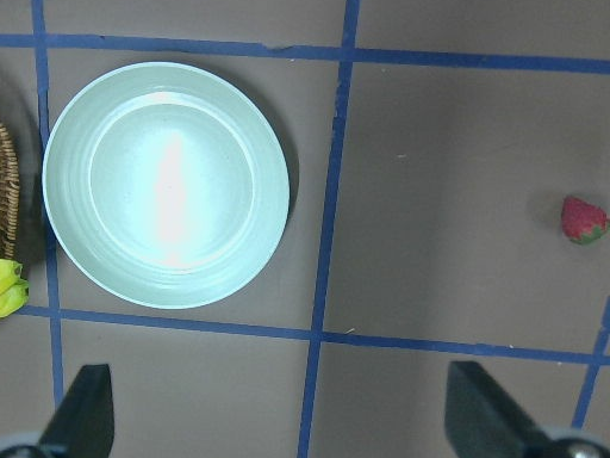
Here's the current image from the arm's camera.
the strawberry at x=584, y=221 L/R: Right
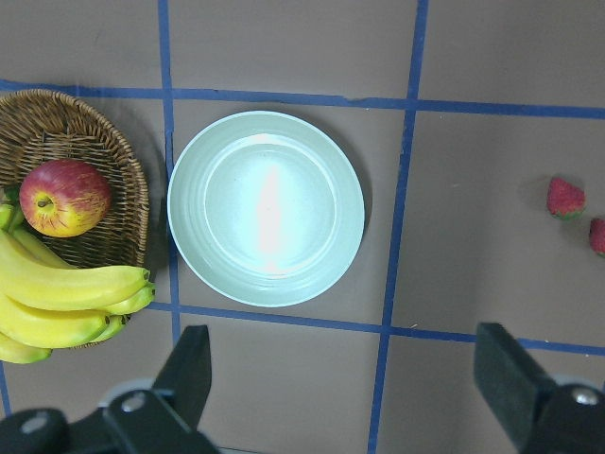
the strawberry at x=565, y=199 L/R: Right
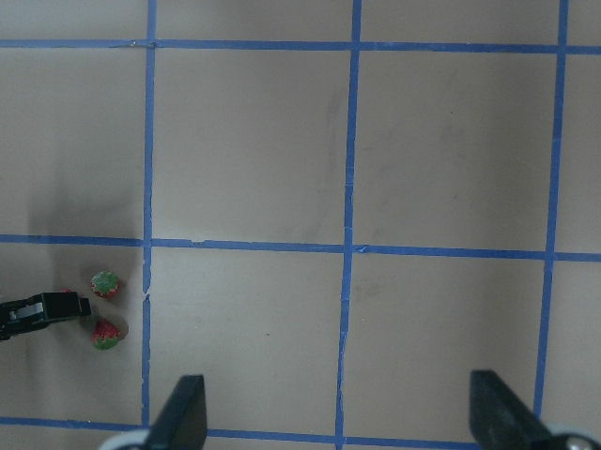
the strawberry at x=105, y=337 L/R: Left
